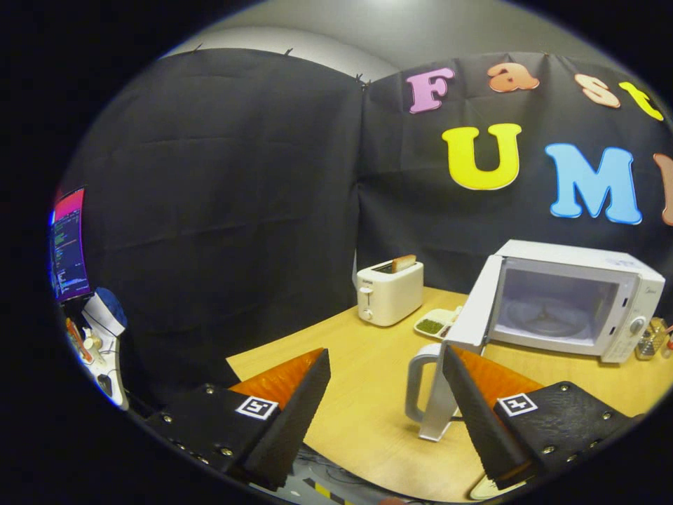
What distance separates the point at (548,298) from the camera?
41.1 centimetres
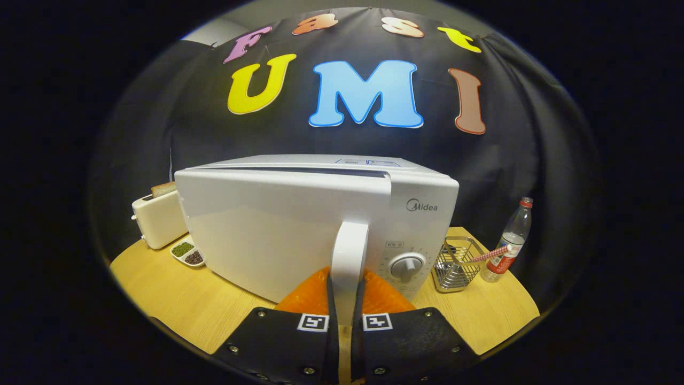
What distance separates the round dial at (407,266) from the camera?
16.0 centimetres
